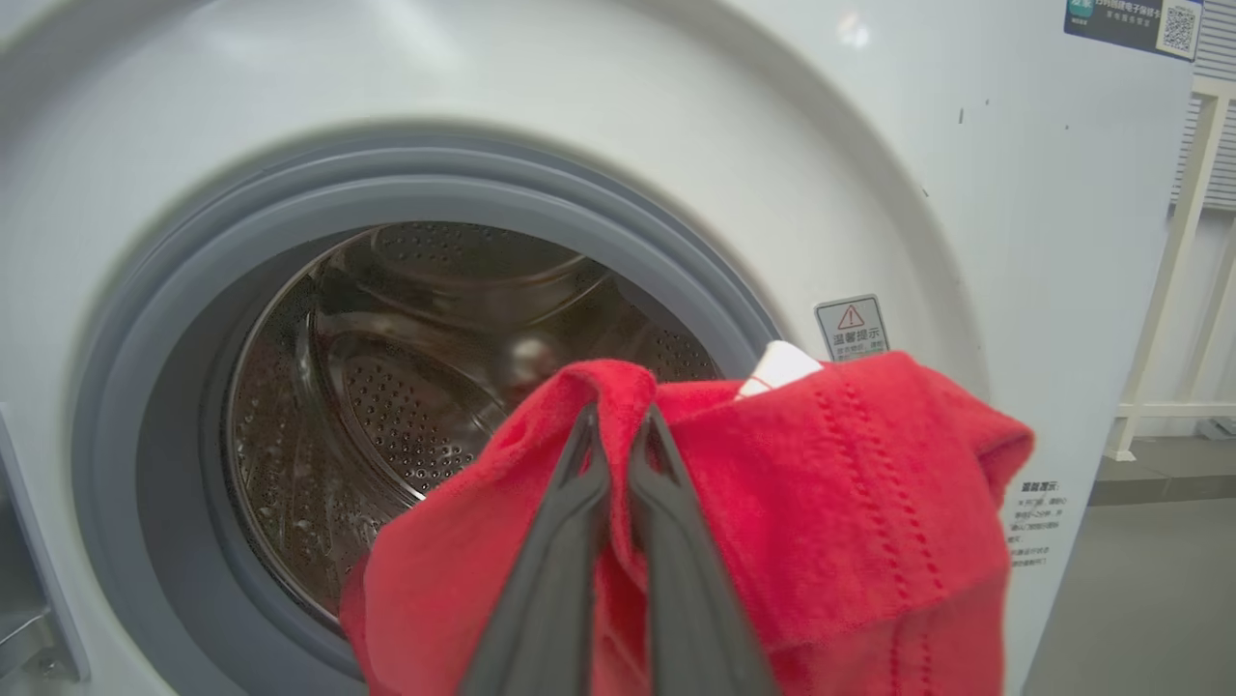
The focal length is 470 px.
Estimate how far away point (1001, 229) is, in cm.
16.8
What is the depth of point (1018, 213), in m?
0.17
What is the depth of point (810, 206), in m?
0.17
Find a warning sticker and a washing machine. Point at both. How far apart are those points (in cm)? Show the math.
Warning sticker: at (852, 322), depth ≈ 19.0 cm
Washing machine: at (688, 206), depth ≈ 16.6 cm
Difference across the image ≈ 8.0 cm
Depth difference = 19.0 − 16.6 = 2.4 cm
Total distance = √(difference across the image² + depth difference²) = √(8.0² + 2.4²) = 8.4 cm
